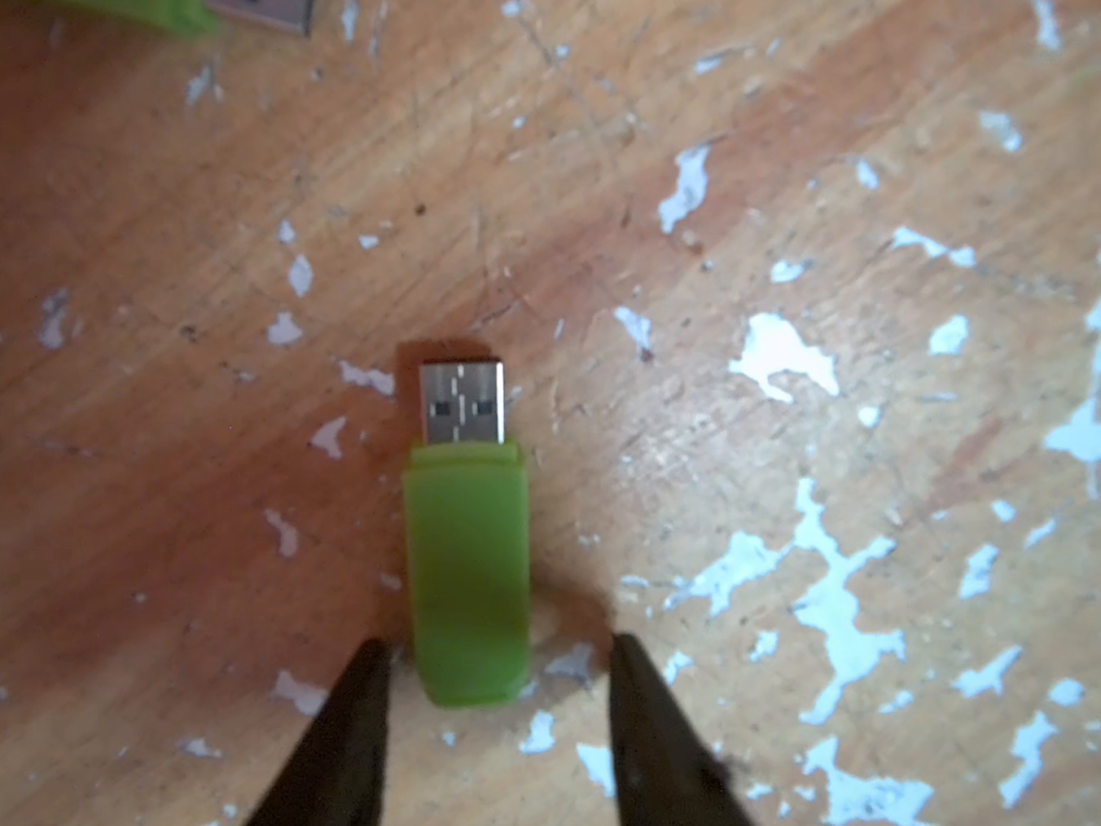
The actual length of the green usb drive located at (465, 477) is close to 2.0 in.
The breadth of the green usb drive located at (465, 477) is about 0.7 in.
